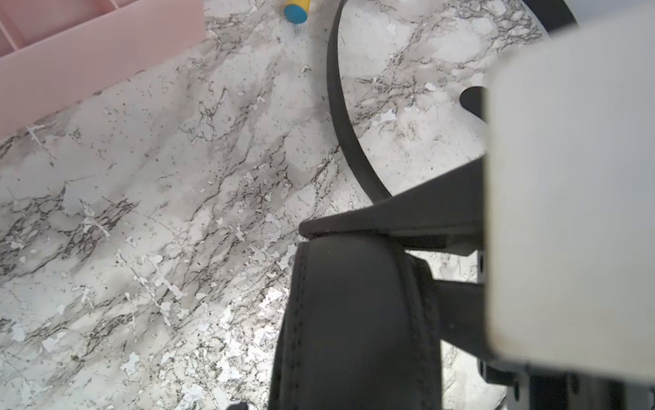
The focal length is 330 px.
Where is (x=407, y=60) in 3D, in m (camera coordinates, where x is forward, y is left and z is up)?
(0.412, -0.097, 0.160)

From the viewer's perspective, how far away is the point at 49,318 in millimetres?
252

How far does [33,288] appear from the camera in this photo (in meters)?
0.254

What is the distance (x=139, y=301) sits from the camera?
27.2 cm

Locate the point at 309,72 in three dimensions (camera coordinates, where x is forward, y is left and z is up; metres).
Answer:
(0.369, 0.020, 0.133)

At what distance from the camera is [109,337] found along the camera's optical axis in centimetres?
26.0

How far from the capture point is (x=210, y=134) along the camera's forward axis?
0.322 m

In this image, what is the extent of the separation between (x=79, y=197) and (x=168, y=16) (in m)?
0.161

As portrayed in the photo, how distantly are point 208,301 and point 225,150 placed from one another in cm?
13.5

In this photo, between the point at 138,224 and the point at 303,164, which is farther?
the point at 303,164

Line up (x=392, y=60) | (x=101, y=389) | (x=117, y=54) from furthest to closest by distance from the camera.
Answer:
(x=392, y=60)
(x=117, y=54)
(x=101, y=389)

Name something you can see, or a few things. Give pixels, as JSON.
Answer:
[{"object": "rolled belt", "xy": [356, 363]}]

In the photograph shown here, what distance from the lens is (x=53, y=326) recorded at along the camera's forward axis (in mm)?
251

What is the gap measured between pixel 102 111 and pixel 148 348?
0.200 metres

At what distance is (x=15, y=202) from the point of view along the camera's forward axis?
264 millimetres

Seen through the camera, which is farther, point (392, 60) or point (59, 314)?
point (392, 60)

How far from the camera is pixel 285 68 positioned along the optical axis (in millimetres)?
362

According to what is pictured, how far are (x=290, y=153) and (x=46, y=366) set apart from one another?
265 millimetres
